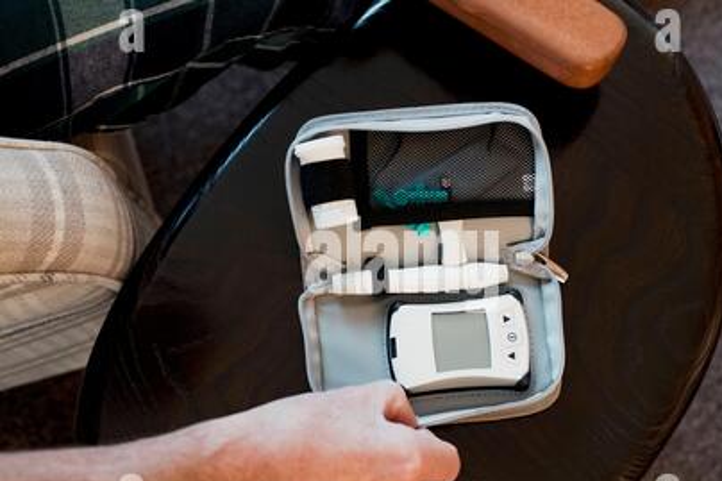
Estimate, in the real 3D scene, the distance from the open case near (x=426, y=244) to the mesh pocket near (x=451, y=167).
5.1 cm
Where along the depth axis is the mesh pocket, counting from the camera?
95.1 cm
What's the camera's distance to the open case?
95.0 cm
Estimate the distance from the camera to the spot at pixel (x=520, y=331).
93.3 cm
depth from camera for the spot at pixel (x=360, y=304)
95.3 cm
